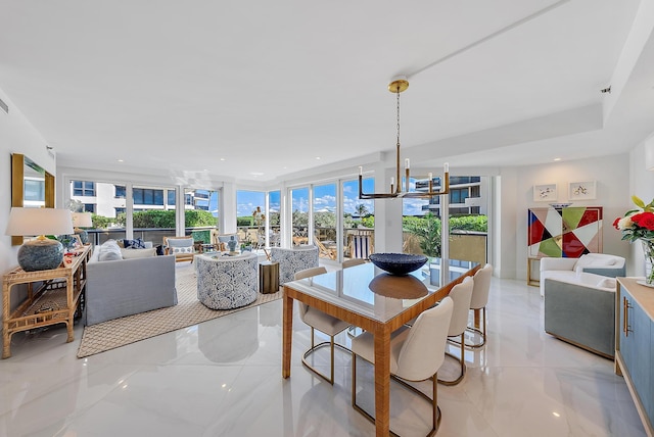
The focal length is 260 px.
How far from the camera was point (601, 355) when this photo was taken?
7.48 feet

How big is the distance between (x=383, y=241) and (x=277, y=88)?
345 centimetres

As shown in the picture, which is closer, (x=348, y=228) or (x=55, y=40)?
(x=55, y=40)

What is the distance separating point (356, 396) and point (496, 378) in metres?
1.14

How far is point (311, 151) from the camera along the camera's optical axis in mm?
4828

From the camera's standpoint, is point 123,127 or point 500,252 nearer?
point 123,127

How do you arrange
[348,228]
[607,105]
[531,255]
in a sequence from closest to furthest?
[607,105], [531,255], [348,228]

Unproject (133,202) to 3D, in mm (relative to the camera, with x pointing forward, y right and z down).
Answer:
(6289, -4751, -389)

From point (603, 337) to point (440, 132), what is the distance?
2.83 meters

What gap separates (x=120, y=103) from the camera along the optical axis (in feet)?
9.07

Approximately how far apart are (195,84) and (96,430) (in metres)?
2.64

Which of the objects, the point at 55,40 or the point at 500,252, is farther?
the point at 500,252

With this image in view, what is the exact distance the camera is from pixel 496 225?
199 inches

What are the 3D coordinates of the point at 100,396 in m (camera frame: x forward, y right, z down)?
(1.82, -1.60, 1.26)

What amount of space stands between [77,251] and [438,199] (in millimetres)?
6119

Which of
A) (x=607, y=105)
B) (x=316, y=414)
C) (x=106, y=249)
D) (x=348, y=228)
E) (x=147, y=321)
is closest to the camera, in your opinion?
(x=316, y=414)

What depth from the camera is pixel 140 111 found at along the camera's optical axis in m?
2.99

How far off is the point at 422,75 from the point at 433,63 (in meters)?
0.17

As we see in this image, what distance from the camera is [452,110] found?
2.95 m

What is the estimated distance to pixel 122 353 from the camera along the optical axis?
92.2 inches

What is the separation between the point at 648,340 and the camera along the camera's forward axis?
147 cm

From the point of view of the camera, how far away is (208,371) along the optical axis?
6.93ft

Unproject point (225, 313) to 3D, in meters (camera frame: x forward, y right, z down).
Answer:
(3.28, -1.30, 1.22)
